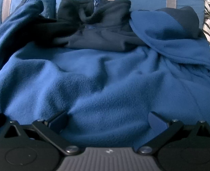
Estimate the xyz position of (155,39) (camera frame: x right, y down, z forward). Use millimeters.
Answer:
(99, -91, 222)

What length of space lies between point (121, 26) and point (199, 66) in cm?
19.3

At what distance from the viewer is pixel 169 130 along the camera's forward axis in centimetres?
7.2

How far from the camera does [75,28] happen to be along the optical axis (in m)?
0.30

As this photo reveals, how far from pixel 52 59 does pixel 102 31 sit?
0.438ft

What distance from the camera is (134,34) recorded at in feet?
0.88

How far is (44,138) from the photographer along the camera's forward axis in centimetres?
6.8

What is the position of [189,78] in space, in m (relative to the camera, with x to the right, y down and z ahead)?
(0.156, -0.012, 0.196)

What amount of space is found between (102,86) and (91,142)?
0.09 meters

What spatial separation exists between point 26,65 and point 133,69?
187 millimetres

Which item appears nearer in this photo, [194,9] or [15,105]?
[15,105]

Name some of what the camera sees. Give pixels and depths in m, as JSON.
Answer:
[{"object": "bright blue fleece pullover", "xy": [109, 73], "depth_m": 0.206}, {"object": "zipped navy collar", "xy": [95, 10], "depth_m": 0.286}]

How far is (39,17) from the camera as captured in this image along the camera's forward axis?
0.833 ft

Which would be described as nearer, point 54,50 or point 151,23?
point 151,23

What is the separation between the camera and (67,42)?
27.6 centimetres

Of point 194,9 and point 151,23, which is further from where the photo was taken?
point 194,9

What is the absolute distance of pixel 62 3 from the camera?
0.925 feet

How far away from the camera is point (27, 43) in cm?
24.1
